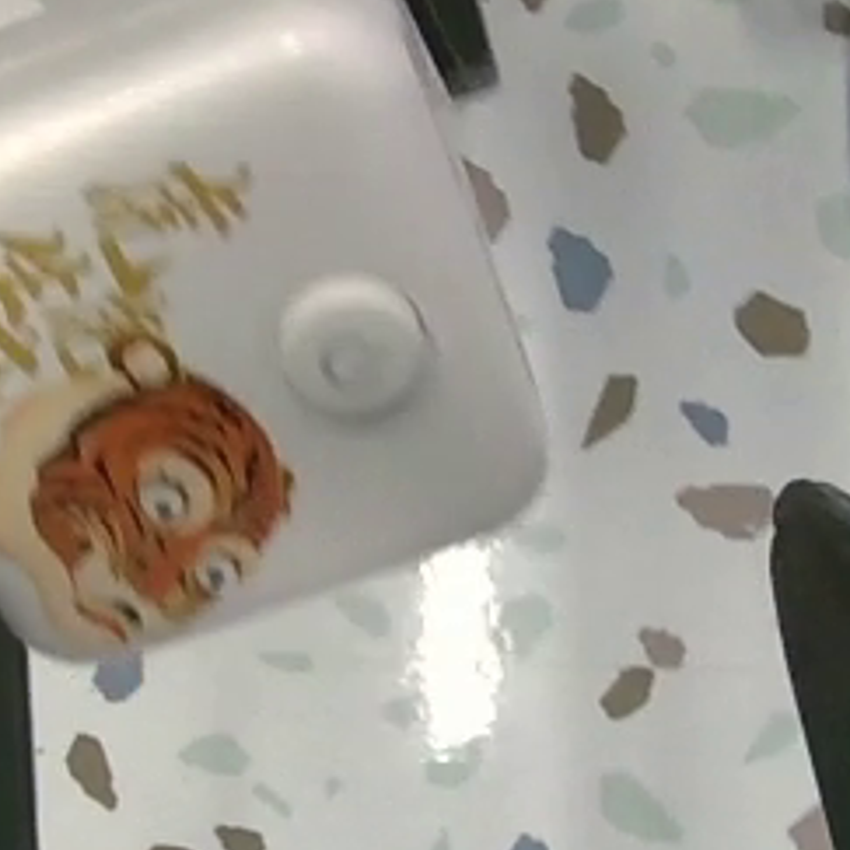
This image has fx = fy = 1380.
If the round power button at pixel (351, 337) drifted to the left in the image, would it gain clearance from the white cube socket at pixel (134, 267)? No
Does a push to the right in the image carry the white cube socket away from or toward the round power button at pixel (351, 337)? Toward
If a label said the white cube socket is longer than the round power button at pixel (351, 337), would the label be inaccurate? No
